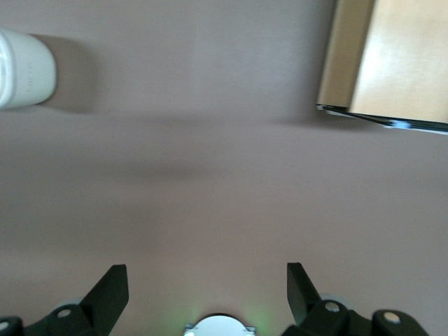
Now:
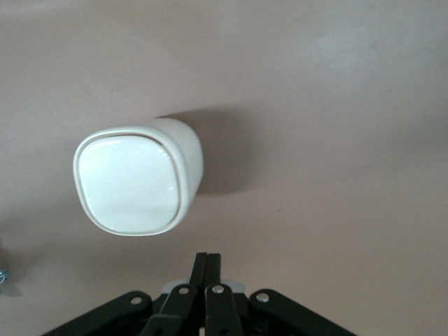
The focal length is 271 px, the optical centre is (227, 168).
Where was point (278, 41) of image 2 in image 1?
[128, 3]
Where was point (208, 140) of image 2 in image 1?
[63, 64]
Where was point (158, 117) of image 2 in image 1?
[23, 32]
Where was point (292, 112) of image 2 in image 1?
[131, 60]
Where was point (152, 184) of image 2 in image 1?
out of view
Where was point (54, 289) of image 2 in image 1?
out of view
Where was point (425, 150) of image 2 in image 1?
[220, 115]
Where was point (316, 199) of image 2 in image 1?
[140, 134]
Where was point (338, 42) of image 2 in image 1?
[170, 17]
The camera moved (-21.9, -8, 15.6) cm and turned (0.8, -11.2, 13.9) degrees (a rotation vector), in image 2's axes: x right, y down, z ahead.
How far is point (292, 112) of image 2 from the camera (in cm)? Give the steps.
In image 1: (131, 60)
Lens distortion: small
Without the rotation = (131, 60) rotated by (-0.8, 11.2, -13.9) degrees = (166, 89)
Parallax in x = 166 − 292 = -126 px
Pixels from centre = 166 − 227 = -61 px
Depth = (focal length × move right − pixels from centre × move ahead) ÷ parallax = (271 × (-21.9) − (-61) × 15.6) ÷ (-126) = (-5934.9 − (-951.6)) ÷ (-126) = -4983.3 ÷ (-126) = 39.6 cm
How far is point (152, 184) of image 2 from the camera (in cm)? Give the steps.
In image 1: out of view, so can't triangulate
Estimated depth ≈ 29.7 cm
